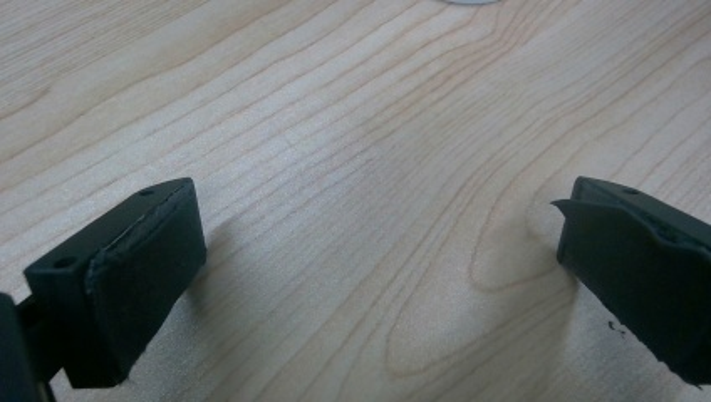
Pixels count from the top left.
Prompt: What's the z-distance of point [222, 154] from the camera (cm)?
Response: About 11.3 centimeters from the camera.

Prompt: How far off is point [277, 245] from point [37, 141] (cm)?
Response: 8.5 centimeters or so.

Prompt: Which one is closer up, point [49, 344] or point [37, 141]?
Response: Point [49, 344] is closer to the camera.

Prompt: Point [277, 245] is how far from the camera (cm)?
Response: Close to 10.4 centimeters.

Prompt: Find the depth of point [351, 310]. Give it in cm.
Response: Looks like 9.8 centimeters.

